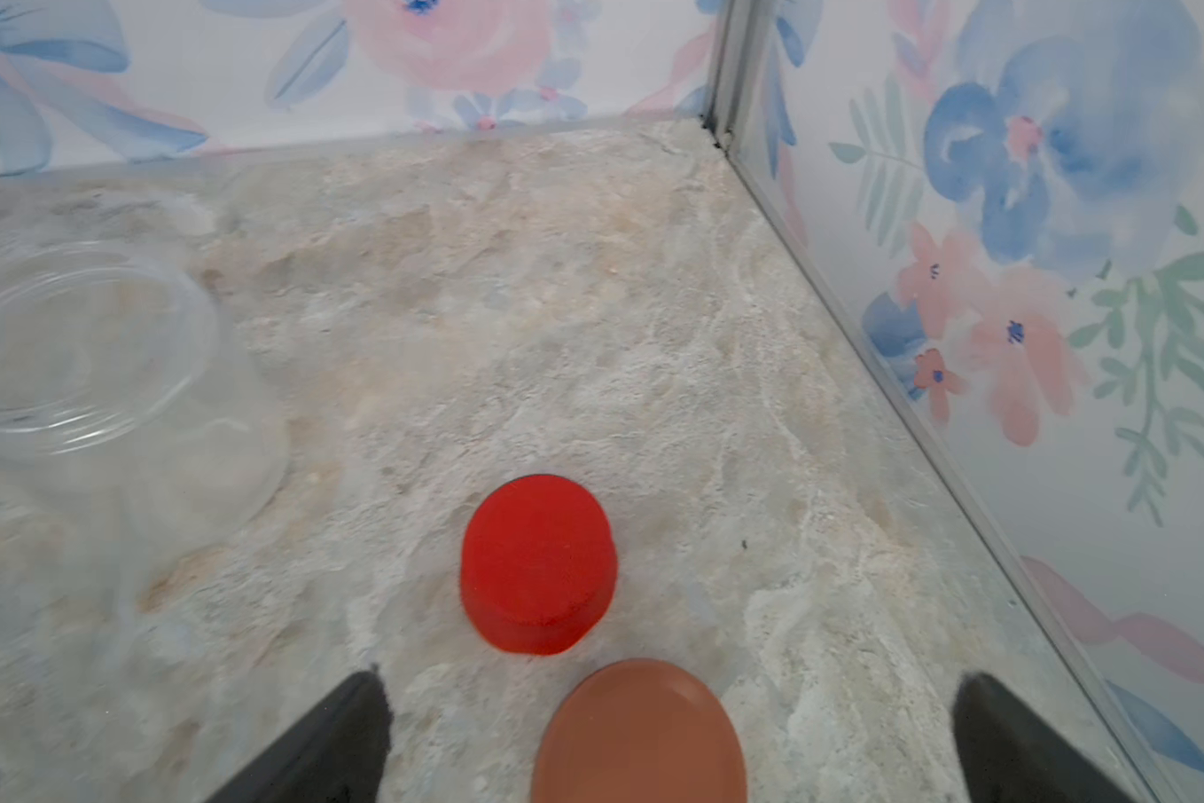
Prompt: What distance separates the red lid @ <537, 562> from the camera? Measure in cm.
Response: 25.7 cm

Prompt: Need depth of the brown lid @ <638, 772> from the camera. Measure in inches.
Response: 8.9 in

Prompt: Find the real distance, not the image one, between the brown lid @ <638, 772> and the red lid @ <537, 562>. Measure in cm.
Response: 8.5 cm

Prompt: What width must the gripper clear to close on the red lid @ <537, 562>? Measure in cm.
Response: 6.7 cm

